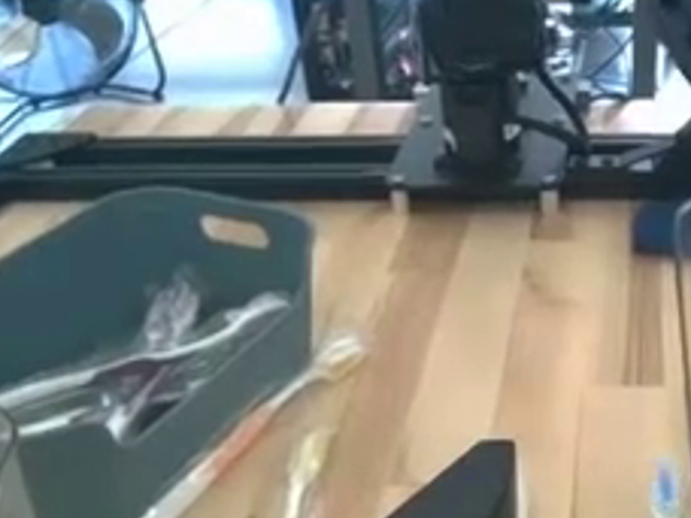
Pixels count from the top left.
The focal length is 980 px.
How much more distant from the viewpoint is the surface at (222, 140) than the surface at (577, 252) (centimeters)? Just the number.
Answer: 20.4
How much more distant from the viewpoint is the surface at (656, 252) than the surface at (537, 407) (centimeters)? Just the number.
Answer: 11.2
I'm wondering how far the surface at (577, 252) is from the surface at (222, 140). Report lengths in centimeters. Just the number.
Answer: 33.0
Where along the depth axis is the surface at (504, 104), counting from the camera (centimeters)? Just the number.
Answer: 68.6
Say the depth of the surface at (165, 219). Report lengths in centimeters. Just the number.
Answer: 60.5
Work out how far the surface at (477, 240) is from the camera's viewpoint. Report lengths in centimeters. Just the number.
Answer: 66.0
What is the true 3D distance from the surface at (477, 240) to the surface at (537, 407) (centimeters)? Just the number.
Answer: 18.5
